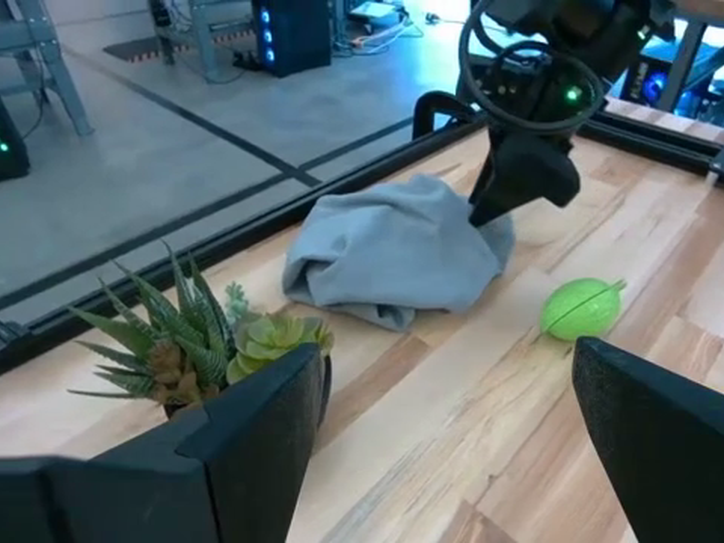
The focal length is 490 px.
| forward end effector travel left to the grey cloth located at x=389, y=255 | 30 centimeters |
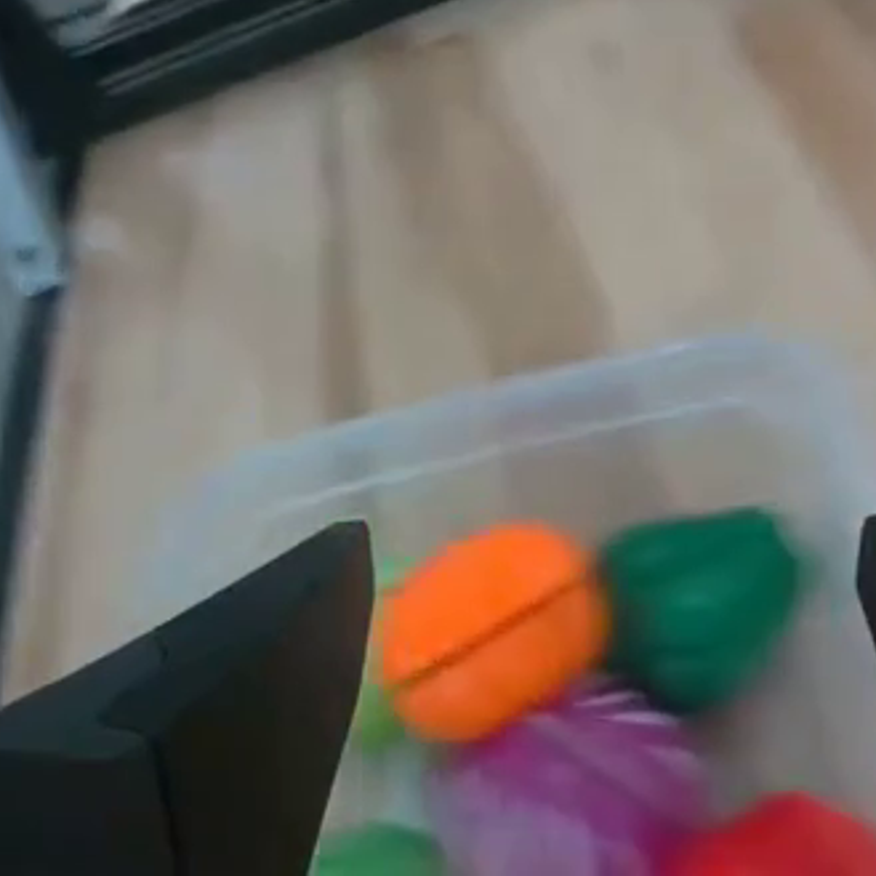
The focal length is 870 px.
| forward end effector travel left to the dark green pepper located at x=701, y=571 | 7 centimeters |
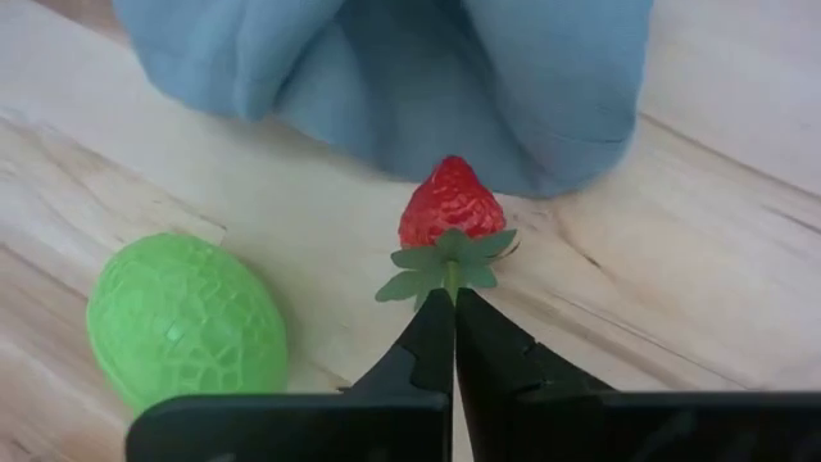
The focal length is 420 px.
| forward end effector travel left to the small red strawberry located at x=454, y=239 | 1 centimeter |
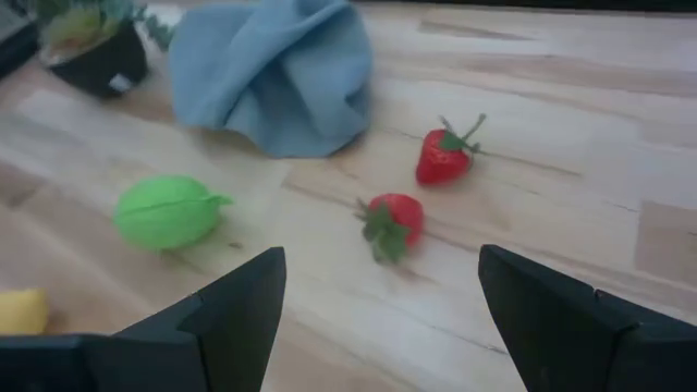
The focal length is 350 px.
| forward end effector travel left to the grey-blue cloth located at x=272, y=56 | 19 centimeters |
